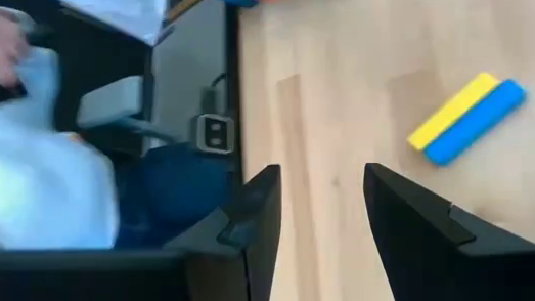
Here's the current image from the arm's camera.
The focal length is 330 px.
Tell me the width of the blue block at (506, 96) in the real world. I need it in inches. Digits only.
0.7
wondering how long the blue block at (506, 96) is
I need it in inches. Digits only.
3.0
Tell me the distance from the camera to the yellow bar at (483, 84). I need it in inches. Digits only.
9.1
